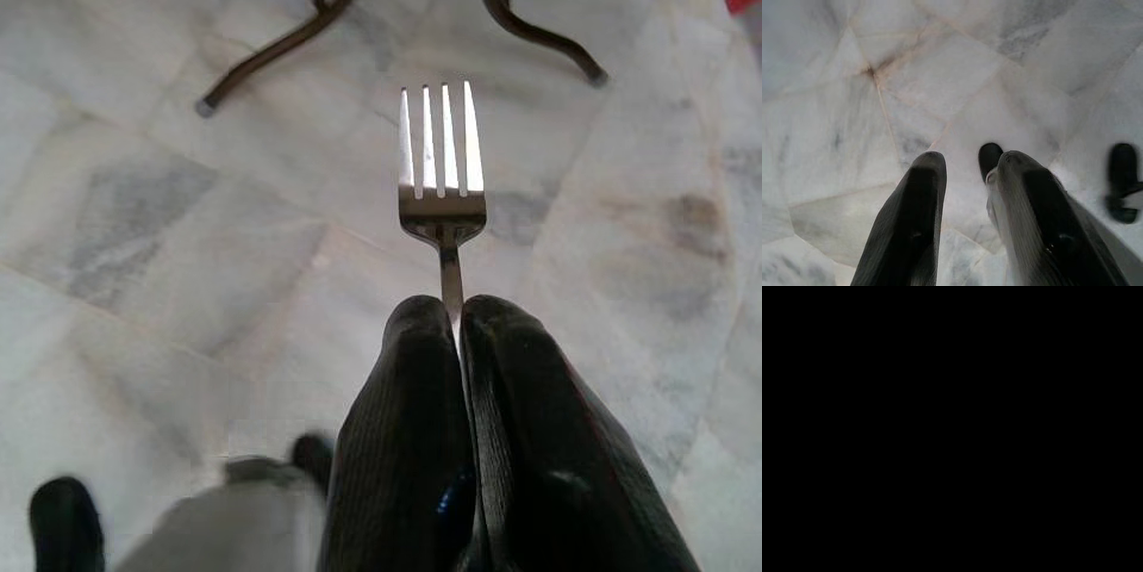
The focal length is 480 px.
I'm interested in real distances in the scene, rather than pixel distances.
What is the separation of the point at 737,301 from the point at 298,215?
69.6 cm

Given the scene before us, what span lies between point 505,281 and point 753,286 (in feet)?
1.343

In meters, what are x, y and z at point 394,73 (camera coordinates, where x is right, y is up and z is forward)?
(0.025, 0.345, 0.799)

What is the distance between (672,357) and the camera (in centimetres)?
71.5

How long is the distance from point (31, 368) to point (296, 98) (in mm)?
545

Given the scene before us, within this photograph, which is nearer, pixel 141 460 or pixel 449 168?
pixel 449 168

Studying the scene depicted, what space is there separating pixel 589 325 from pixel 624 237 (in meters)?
0.161

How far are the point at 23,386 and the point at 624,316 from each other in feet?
2.799

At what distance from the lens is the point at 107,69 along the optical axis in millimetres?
802

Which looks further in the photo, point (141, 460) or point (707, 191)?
point (707, 191)

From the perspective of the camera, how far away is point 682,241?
30.15 inches

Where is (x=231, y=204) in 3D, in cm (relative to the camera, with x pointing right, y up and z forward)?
(-21.9, 11.3, 70.8)

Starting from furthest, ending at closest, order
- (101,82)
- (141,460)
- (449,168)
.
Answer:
(101,82)
(141,460)
(449,168)

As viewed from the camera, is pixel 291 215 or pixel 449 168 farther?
pixel 291 215

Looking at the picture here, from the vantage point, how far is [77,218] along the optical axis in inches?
27.17

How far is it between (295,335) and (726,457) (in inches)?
25.56

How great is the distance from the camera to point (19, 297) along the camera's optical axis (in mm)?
659

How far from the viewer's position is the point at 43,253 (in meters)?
0.675

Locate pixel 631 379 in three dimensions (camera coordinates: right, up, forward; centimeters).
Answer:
(37.1, -14.5, 70.1)

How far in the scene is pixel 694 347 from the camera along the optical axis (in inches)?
28.41

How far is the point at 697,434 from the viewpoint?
695 millimetres

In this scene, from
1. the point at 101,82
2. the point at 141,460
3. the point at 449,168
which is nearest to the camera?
the point at 449,168

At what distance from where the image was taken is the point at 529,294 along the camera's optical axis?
71.3cm
